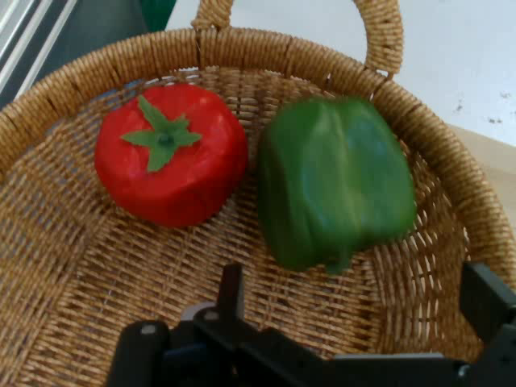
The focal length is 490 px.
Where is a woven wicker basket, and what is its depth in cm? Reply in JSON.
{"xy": [73, 266], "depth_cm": 27.8}
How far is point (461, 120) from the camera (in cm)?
33.8
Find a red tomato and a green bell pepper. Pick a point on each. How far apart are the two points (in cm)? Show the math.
Red tomato: pixel (172, 154), depth ≈ 23.5 cm
Green bell pepper: pixel (335, 181), depth ≈ 21.4 cm
Difference in the image plane ≈ 7.7 cm
Depth difference = 23.5 - 21.4 = 2.1 cm
Straight-line distance = √(difference in the image plane² + depth difference²) = √(7.7² + 2.1²) = 8.0 cm
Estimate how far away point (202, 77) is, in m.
0.279
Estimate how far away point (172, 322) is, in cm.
26.6
